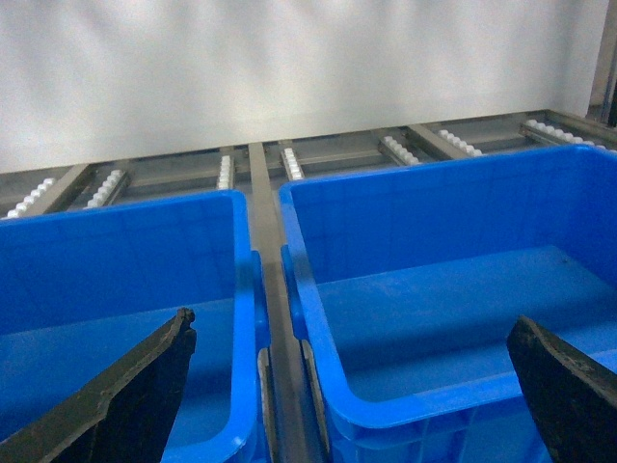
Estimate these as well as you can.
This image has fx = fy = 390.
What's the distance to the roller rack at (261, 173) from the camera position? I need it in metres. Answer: 0.888
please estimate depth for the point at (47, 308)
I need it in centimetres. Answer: 48.6
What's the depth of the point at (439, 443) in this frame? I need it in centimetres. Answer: 22.7
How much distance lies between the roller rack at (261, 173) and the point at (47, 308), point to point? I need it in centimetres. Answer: 51.5
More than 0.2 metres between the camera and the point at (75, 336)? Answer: Yes
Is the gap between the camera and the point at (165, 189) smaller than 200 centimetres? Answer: Yes
